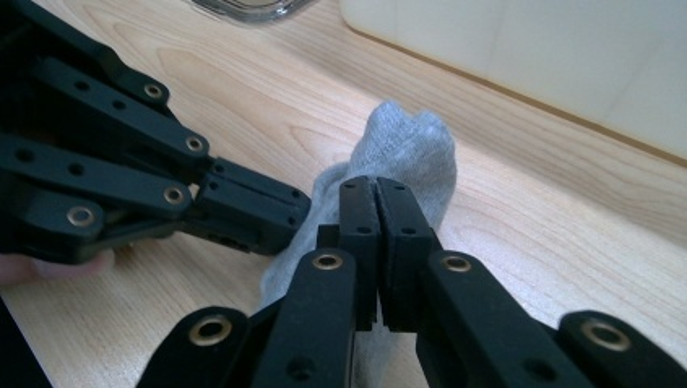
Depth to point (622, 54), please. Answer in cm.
13.5 centimetres
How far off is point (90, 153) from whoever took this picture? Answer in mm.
114 millimetres
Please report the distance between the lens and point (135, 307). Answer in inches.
5.3 inches
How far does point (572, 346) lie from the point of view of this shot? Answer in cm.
5.3 centimetres
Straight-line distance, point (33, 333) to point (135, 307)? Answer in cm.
3.9 centimetres
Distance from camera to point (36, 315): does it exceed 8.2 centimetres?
Yes
